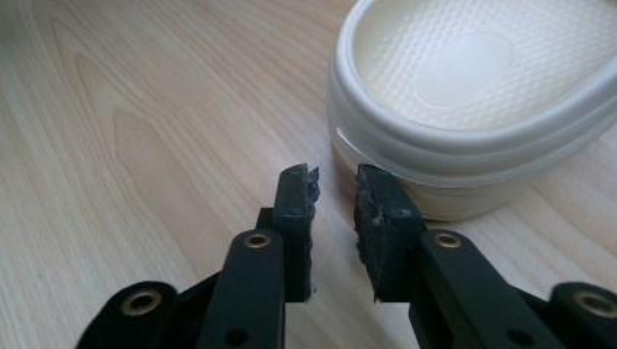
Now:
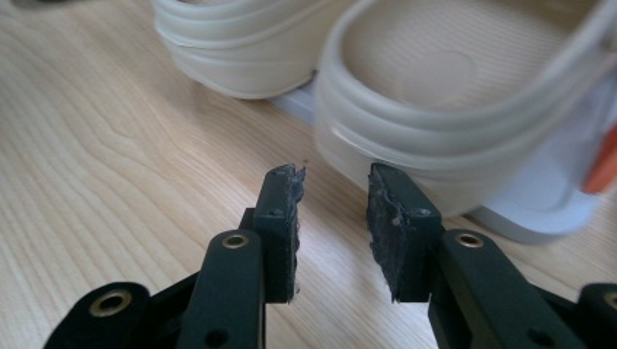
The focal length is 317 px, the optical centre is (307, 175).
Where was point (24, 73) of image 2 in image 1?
out of view
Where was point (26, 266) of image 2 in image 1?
[224, 74]
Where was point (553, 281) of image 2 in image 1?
out of view
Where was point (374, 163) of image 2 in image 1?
on the gripper
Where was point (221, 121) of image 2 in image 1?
out of view
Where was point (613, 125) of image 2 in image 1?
out of view
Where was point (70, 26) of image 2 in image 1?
out of view
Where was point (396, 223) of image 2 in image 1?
on the gripper
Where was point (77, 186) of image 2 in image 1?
[253, 19]
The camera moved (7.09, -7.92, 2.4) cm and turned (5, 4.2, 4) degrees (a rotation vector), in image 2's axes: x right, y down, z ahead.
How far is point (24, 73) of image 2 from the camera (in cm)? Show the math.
In image 1: out of view, so can't triangulate
Depth by eye: about 22.0 cm
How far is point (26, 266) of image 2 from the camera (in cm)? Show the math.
In image 1: (224, 74)
Lens distortion: small
With the camera's turn undone = (224, 74) rotated by (-5, -4.2, -4) degrees = (195, 109)
Parallax in x = 195 - 26 = 169 px
Pixels from centre = 195 - 307 = -112 px
Depth = (focal length * move right - pixels from centre * move ahead) / parallax = (317 * 7.09 - (-112) * 2.4) / 169 = (2247.53 - (-268.8)) / 169 = 2516.33 / 169 = 14.9 cm
